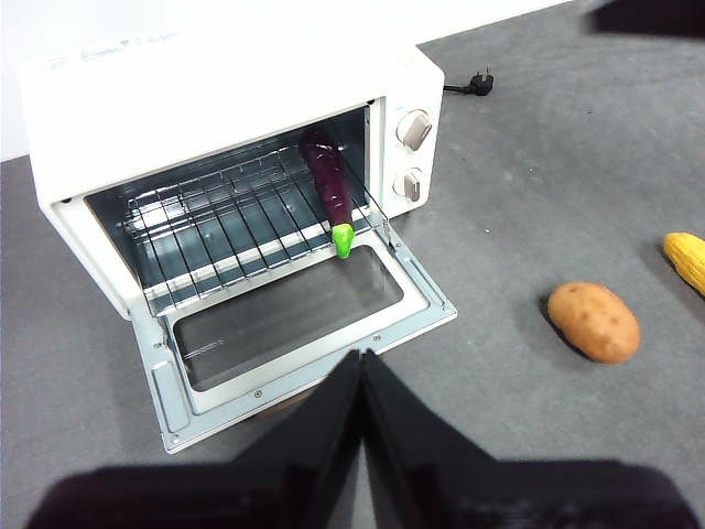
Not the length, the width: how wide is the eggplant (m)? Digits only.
0.030

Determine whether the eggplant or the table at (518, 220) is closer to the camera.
eggplant

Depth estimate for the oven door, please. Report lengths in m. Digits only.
0.546

